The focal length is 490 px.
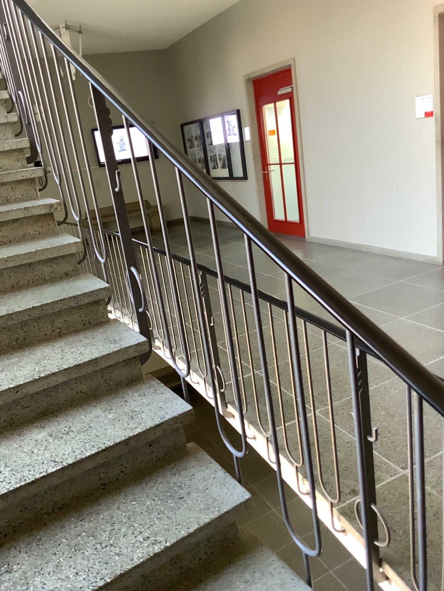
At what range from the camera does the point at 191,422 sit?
1.62 metres

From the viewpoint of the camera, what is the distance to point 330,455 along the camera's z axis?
6.57 ft

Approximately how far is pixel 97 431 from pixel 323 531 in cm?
134

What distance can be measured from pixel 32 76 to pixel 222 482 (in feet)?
6.45

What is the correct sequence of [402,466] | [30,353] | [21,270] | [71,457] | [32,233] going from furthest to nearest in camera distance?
[32,233] → [21,270] → [30,353] → [402,466] → [71,457]

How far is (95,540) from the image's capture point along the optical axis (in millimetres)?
1310

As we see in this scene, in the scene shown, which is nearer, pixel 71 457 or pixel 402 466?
pixel 71 457

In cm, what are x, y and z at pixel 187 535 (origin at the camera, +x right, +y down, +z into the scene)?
(-9, 66, 131)

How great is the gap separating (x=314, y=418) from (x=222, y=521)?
753 millimetres

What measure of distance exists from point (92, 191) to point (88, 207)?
12 cm

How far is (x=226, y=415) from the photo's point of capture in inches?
122

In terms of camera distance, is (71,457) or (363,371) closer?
(71,457)

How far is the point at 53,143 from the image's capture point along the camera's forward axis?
235 cm

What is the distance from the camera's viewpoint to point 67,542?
1314 millimetres

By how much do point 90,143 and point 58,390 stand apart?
92 cm

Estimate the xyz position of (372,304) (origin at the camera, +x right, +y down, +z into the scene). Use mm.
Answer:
(1331, 139, 4312)

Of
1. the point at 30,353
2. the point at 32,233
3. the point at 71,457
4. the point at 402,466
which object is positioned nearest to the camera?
the point at 71,457

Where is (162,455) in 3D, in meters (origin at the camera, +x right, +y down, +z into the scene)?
(-0.19, 0.54, 1.61)

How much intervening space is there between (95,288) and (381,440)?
1.22 meters

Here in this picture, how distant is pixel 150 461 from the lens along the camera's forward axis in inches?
62.6

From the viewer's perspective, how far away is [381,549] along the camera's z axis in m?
1.84

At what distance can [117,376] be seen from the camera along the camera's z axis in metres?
1.79

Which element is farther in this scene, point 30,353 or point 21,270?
point 21,270
